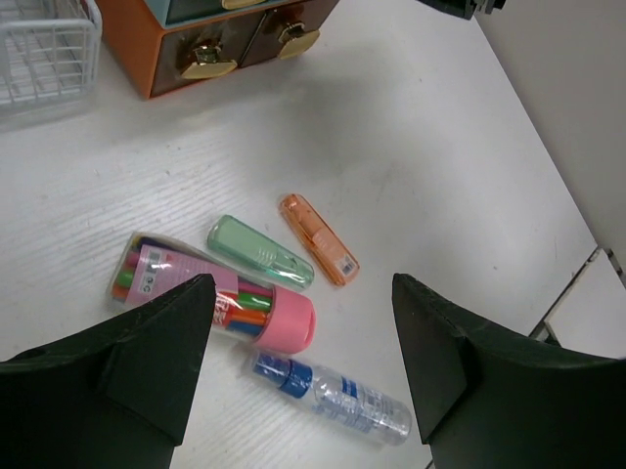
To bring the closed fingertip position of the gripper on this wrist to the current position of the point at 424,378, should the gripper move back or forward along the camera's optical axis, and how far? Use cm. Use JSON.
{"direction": "back", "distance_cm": 4.4}

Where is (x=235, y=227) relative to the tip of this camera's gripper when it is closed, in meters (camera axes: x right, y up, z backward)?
(-0.052, 0.025, -0.124)

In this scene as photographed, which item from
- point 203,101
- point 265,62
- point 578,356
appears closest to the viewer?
point 578,356

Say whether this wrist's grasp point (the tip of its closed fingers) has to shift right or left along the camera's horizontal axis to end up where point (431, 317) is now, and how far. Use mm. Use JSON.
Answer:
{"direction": "right", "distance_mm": 36}

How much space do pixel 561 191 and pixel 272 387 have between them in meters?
0.486

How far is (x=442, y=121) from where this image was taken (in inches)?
17.20

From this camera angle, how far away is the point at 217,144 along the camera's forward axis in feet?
0.973

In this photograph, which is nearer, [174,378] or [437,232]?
[174,378]

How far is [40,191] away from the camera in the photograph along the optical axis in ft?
0.763

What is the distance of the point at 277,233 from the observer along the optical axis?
303mm

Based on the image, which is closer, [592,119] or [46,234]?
[46,234]

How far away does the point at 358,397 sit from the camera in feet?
0.889

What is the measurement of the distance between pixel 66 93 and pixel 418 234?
0.307 meters

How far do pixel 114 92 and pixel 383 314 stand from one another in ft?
0.889

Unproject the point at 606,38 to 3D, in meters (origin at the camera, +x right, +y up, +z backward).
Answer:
(0.346, 0.240, -0.451)

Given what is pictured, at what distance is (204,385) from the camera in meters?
0.251

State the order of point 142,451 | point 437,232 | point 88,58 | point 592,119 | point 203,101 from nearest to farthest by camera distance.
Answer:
point 142,451 < point 88,58 < point 203,101 < point 437,232 < point 592,119

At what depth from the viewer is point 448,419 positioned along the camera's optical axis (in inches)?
3.44

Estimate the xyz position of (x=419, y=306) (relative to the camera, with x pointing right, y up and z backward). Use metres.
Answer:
(0.030, -0.019, -0.111)

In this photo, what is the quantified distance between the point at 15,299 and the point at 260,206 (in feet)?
0.542

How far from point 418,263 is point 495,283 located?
111 mm

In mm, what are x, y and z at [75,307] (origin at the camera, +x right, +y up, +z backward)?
(-144, -40, -227)

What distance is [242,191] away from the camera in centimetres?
29.7

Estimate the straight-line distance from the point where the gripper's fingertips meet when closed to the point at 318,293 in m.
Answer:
0.161

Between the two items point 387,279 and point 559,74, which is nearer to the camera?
point 387,279

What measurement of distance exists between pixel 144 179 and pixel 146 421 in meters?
0.208

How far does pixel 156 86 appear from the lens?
0.866 ft
